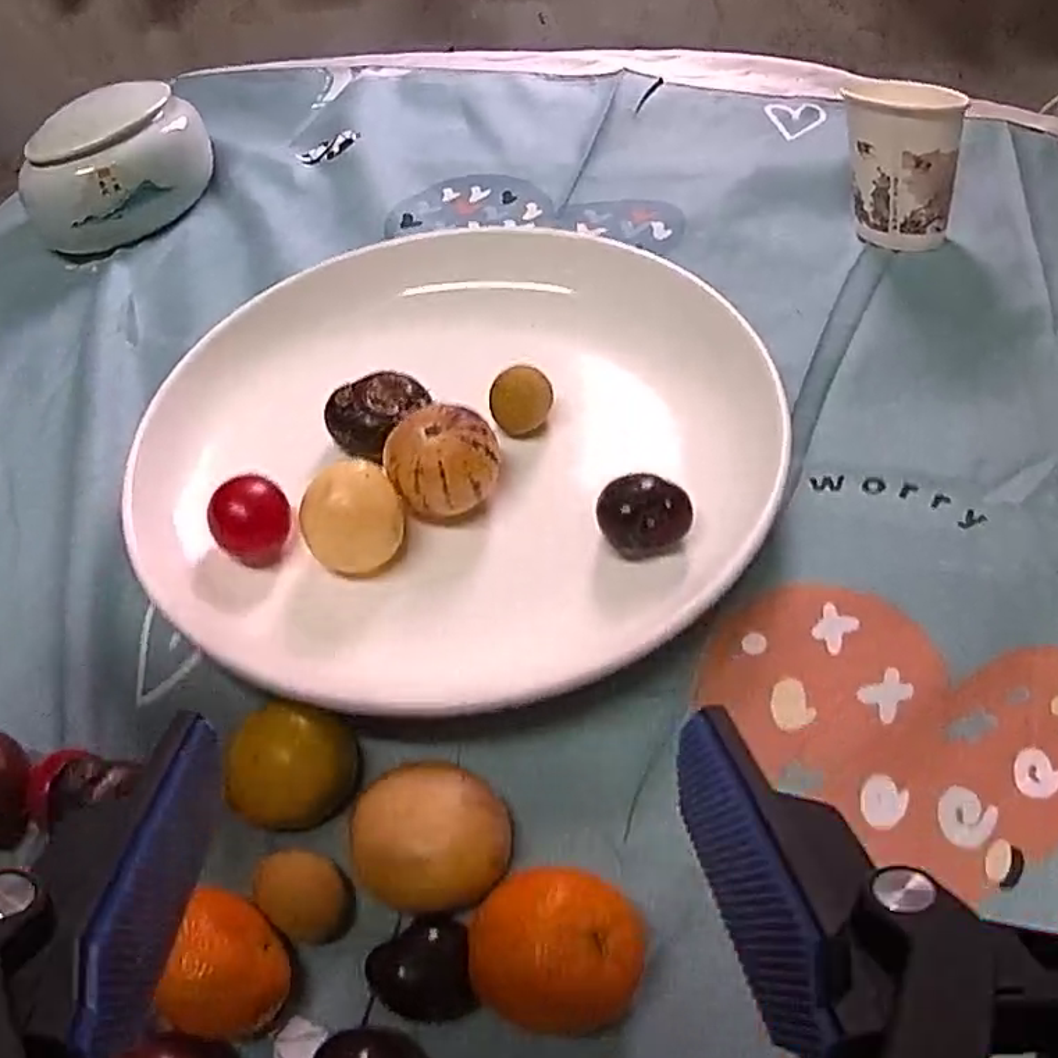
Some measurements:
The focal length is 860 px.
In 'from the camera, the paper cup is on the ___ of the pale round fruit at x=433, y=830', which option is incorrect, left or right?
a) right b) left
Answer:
b) left
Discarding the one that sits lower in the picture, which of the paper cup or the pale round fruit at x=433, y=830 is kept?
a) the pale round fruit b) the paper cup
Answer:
b) the paper cup
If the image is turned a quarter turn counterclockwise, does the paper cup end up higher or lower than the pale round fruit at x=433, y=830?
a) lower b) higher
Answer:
b) higher
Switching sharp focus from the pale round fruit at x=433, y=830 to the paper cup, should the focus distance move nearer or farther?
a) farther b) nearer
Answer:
a) farther
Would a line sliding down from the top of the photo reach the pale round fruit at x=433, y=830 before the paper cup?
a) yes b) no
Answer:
b) no
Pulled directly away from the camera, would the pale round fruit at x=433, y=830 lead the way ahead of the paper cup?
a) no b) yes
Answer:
a) no
